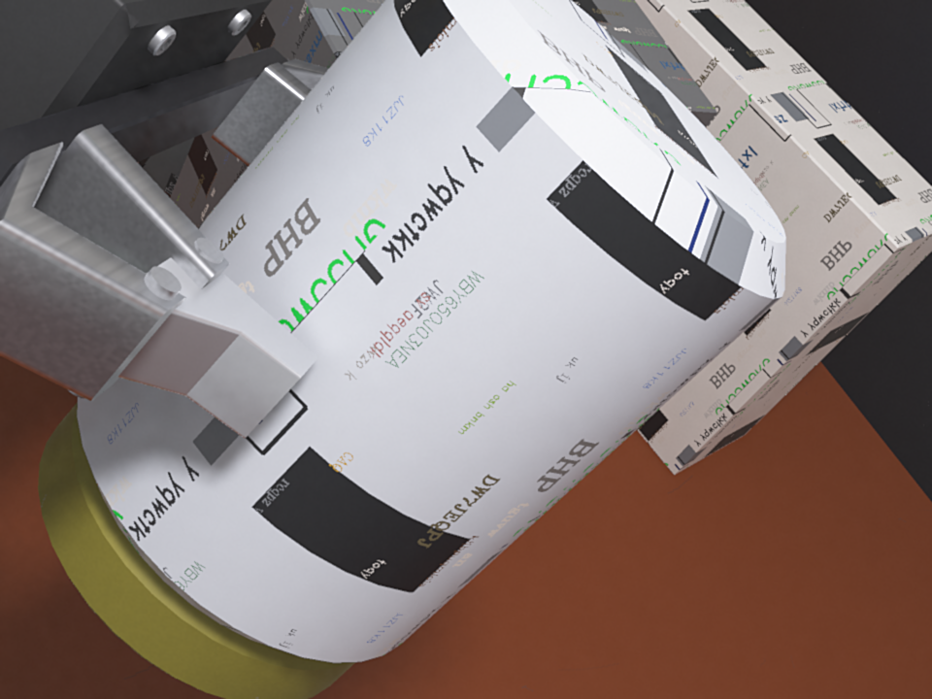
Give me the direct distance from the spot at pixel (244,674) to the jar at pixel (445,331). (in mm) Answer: 76
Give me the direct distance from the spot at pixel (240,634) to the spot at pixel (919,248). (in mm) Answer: 386
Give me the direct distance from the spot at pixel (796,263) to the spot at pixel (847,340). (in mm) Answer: 385
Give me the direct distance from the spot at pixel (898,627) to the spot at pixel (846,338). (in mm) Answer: 325
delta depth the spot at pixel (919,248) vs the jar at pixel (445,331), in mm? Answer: 334
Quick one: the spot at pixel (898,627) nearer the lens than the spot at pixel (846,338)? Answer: Yes.
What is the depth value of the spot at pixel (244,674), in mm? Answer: 209
